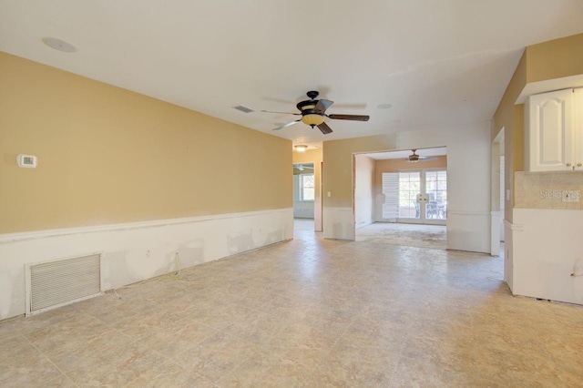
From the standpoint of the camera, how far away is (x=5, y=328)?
8.09 feet

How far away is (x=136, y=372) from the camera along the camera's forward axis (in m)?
1.86

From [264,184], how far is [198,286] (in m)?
3.06

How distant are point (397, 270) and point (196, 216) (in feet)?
11.2

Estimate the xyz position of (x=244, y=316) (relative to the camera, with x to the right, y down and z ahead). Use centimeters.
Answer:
(-47, 124, 270)

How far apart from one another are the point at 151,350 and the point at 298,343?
3.84 ft

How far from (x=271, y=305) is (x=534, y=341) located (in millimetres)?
2364

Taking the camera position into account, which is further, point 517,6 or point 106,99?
point 106,99

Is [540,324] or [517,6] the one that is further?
[540,324]

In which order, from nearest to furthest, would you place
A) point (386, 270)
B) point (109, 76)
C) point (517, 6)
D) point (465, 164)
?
point (517, 6)
point (109, 76)
point (386, 270)
point (465, 164)

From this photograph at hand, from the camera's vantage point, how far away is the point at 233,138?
209 inches

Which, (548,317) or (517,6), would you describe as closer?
(517,6)

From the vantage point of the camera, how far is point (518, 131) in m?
3.15

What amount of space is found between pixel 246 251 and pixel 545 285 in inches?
181

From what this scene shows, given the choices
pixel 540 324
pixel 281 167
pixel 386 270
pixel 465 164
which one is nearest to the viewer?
pixel 540 324

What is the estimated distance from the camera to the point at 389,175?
34.9ft

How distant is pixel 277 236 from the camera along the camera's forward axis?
654 cm

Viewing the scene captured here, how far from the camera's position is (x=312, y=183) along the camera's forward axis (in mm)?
12164

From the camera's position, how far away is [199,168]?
459cm

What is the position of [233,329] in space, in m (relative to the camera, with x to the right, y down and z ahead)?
(-0.53, 1.24, 2.45)

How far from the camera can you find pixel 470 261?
4.73 meters

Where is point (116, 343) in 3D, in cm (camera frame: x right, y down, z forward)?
(-146, 124, 222)

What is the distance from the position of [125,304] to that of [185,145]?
2456 mm
